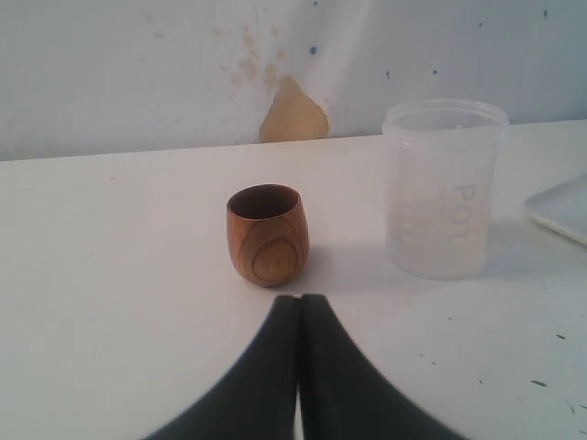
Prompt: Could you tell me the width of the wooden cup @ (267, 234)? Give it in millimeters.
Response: 69 mm

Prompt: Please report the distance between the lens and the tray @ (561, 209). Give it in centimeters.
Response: 47.3 cm

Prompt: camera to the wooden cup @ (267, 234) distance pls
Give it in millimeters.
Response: 372 mm

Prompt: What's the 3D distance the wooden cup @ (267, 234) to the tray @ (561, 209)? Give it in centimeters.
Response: 31.7 cm

